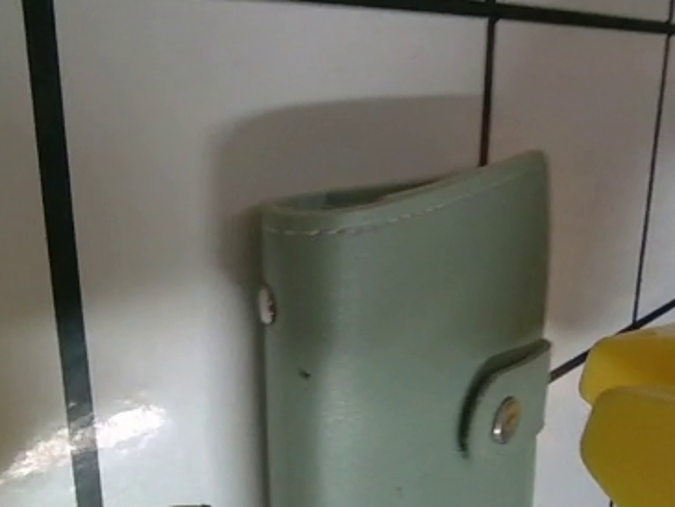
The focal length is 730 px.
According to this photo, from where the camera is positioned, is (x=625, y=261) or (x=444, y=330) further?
(x=625, y=261)

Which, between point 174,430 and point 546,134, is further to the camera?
point 546,134

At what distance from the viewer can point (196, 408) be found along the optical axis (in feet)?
0.397

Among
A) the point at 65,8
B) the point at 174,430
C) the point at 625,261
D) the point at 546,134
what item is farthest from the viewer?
the point at 625,261

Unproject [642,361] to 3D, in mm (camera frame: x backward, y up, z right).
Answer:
(-171, -26, 73)

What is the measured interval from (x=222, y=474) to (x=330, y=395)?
0.082ft

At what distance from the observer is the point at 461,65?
15.5 cm

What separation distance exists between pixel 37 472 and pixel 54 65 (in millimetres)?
56

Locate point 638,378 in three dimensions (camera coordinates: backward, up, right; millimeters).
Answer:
(-171, -30, 72)

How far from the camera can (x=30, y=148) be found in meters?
0.094

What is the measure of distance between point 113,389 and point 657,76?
194 millimetres

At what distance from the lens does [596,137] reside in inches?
8.09

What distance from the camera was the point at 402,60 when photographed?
14.1 cm

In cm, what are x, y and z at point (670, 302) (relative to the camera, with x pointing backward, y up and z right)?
(-27.5, -1.9, 12.8)

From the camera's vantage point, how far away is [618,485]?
12.6 cm

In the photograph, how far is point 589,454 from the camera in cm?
13.2

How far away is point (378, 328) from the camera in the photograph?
0.123 metres

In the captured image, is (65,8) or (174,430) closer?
(65,8)

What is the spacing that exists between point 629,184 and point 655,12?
0.170 feet

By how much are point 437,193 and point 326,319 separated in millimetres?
30

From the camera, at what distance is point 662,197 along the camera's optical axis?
0.819ft

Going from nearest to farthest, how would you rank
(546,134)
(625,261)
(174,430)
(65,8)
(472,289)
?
(65,8), (174,430), (472,289), (546,134), (625,261)
